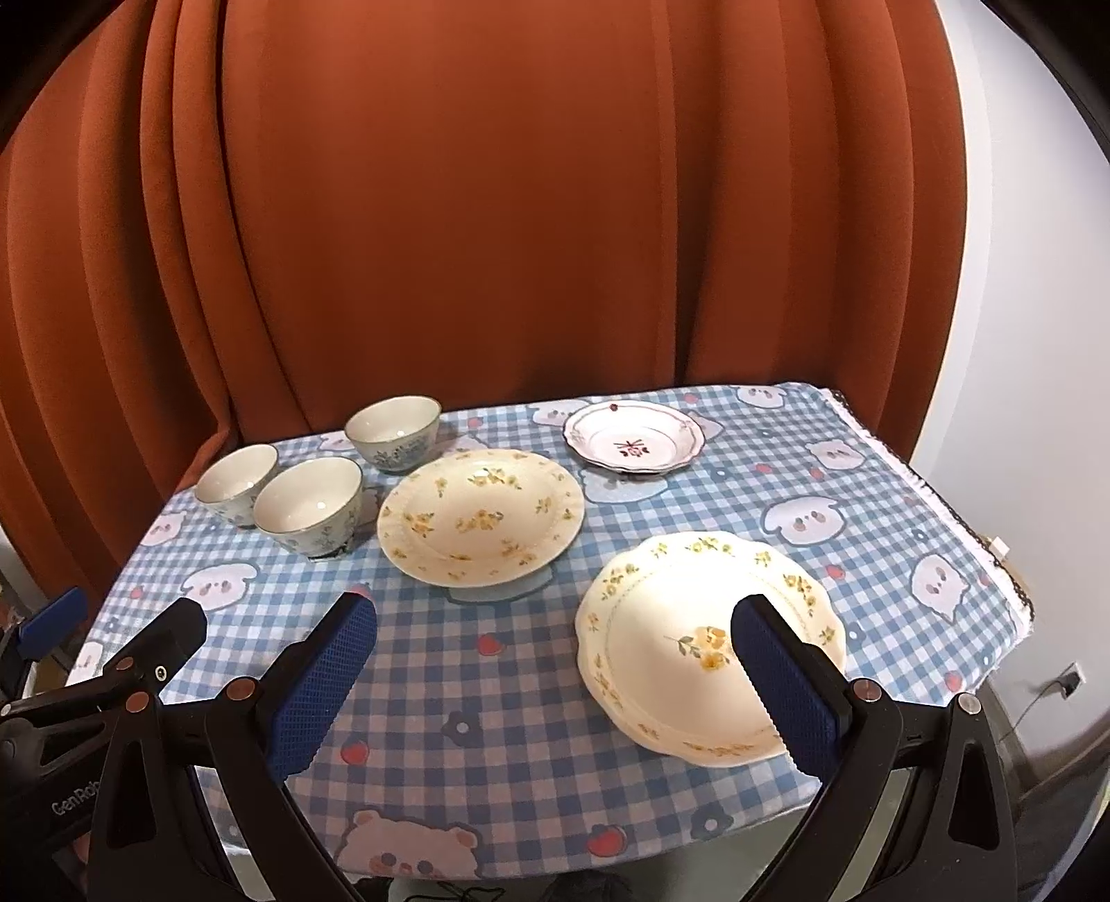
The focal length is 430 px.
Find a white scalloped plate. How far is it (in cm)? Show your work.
Location: (626, 436)
Endpoints: (565, 436), (703, 436)
Apparent size = 703 - 565 = 138 px
Physical size ≈ 17.4 cm
Depth = focal length × physical size / apparent size = 430 × 17.4 / 138 = 54.2 cm
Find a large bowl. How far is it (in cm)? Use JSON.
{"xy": [310, 508], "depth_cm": 41.6}
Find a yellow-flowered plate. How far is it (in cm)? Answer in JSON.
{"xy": [476, 518], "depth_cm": 43.9}
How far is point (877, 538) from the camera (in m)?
0.383
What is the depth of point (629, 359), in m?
0.630
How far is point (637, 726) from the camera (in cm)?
23.1
